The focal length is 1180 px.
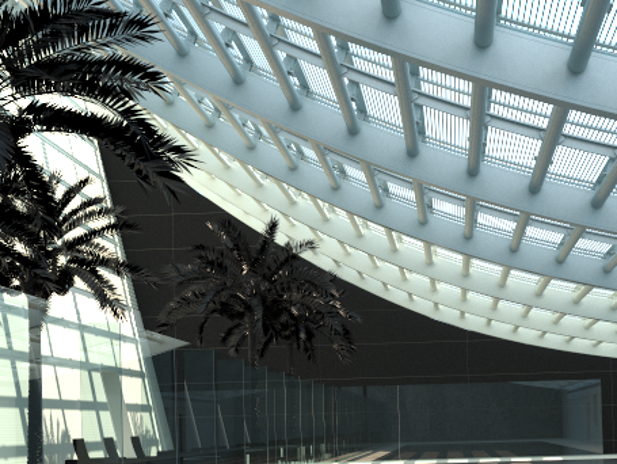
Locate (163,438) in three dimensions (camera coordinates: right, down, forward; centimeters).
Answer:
(-205, 291, 1665)

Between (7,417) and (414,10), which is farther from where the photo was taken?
(414,10)

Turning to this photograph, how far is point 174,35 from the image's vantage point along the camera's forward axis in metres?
17.9

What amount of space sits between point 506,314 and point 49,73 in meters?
25.7

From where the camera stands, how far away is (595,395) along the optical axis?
39938mm

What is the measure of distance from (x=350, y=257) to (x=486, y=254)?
42.2 feet

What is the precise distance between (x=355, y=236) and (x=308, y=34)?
49.6 feet

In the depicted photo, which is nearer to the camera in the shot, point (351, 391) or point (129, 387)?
point (129, 387)

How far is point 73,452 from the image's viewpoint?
1278 centimetres

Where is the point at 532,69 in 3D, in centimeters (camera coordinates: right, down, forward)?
(221, -158, 1185)

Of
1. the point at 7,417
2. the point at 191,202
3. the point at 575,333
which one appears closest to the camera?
the point at 7,417

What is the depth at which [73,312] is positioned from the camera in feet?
43.1

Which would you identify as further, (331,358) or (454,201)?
(331,358)

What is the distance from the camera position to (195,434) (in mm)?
18720

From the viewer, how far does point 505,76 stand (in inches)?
467

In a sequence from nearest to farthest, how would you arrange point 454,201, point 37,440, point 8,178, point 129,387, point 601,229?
1. point 37,440
2. point 129,387
3. point 601,229
4. point 8,178
5. point 454,201

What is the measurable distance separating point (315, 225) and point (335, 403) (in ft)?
39.2

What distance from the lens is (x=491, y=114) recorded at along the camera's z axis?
49.1 feet

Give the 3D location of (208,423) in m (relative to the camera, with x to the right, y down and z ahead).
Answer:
(-1.68, 3.20, 19.67)

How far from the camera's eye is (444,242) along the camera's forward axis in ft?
78.4

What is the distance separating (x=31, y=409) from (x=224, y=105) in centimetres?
1072

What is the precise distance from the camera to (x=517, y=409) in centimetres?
4022

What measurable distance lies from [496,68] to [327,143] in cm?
655
